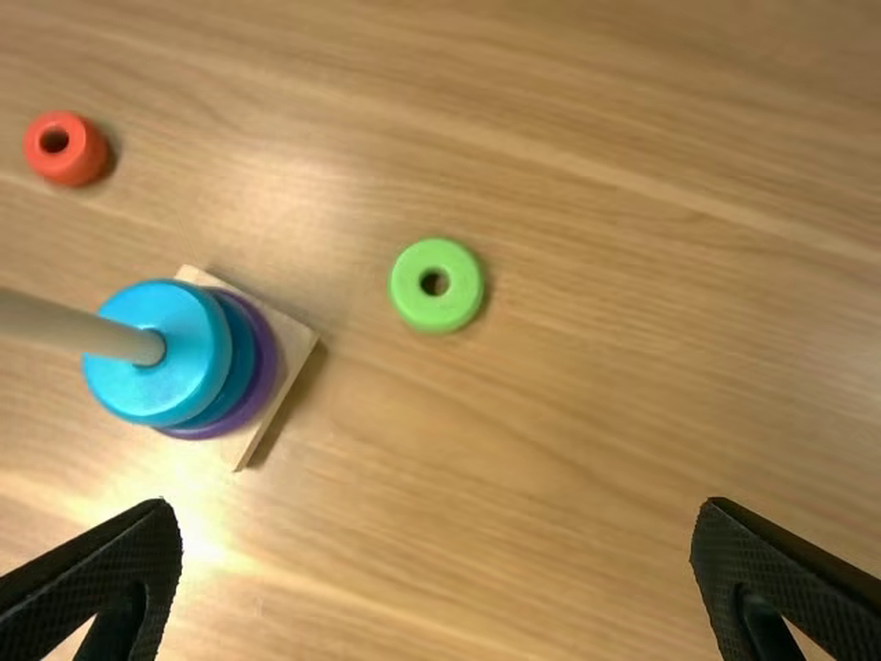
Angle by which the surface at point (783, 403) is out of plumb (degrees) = 90
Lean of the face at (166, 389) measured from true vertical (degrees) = 88
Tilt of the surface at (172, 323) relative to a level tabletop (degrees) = 3
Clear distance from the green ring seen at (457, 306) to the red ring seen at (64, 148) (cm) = 18.5
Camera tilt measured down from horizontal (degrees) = 80
